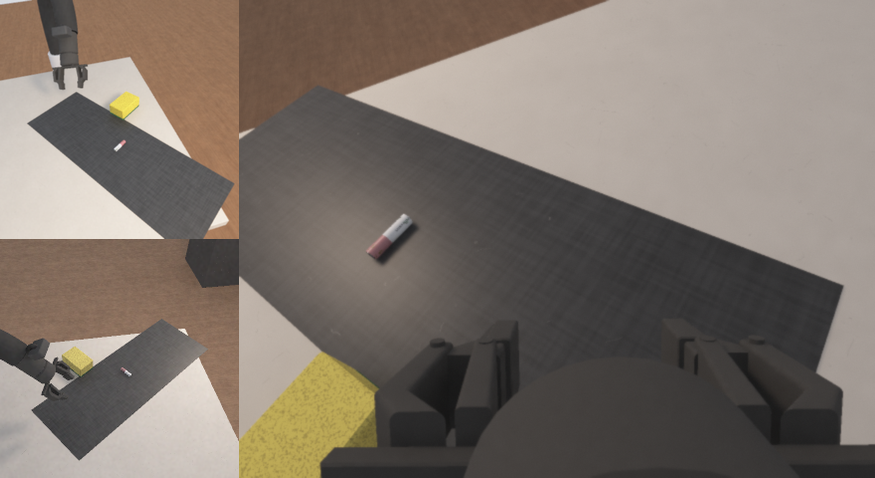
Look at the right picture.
Which one is farther, camera-wise: the sponge at pixel [310, 423] or the battery at pixel [389, 236]? Answer: The battery
Quick one: the surface at [709, 106] or the surface at [346, 356], which is farther out from the camera? Answer: The surface at [709, 106]
Which is the more faraway one, the surface at [644, 229] or the surface at [415, 138]? Answer: The surface at [415, 138]
So how far away from us is the surface at [829, 313] in this picture? Answer: ~24.3 cm
For the log: distance between the battery at pixel [389, 236] and the surface at [524, 180]? Answer: ~12.5 cm
